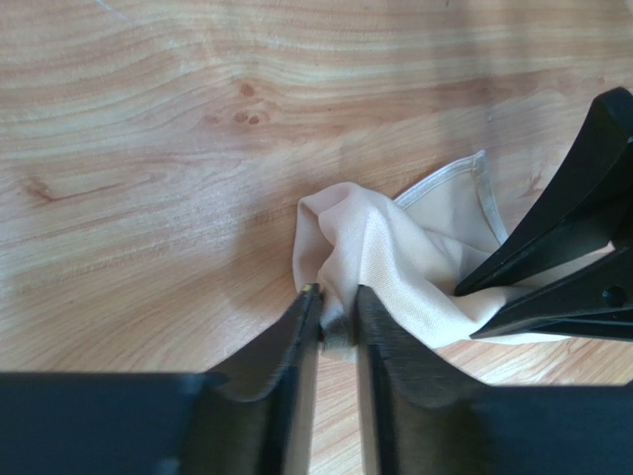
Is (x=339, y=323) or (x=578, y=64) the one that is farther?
(x=578, y=64)

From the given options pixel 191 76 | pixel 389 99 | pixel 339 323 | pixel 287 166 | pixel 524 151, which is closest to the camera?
pixel 339 323

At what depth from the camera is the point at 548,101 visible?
0.274 meters

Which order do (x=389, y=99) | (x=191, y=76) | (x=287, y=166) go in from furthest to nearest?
(x=389, y=99) → (x=287, y=166) → (x=191, y=76)

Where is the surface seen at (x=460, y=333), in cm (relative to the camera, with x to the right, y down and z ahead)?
(5.9, 3.9, 17.5)

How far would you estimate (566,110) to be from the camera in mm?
286

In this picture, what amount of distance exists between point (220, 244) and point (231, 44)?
7.5 centimetres

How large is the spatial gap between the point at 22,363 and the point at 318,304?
9.4cm

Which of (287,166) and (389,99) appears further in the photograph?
(389,99)

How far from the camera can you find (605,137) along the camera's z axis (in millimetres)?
145

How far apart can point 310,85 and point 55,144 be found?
97 mm

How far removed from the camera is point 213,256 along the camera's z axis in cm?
16.8

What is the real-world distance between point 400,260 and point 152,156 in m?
0.097

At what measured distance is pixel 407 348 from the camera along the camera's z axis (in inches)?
3.56

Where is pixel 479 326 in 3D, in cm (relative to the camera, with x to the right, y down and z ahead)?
(7.1, 3.8, 18.5)

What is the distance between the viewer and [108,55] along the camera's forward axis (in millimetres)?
145

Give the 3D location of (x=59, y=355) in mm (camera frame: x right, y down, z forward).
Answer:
(-83, 38, 144)

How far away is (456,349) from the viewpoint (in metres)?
0.246

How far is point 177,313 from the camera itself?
163 millimetres

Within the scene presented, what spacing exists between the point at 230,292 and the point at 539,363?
0.231 metres

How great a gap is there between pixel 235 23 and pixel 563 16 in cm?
22.9

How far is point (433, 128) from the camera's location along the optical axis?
22.3 centimetres

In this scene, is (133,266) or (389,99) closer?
(133,266)
